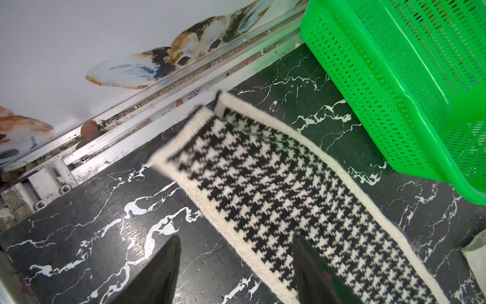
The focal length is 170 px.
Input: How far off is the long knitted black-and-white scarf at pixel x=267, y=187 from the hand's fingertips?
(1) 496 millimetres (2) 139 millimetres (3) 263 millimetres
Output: (2)
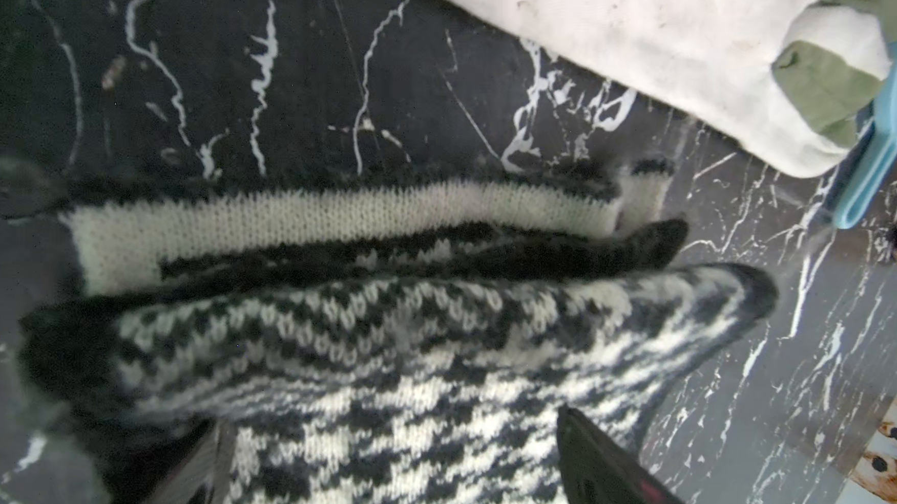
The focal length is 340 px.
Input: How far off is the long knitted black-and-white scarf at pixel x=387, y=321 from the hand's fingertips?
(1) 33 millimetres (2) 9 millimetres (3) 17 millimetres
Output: (1)
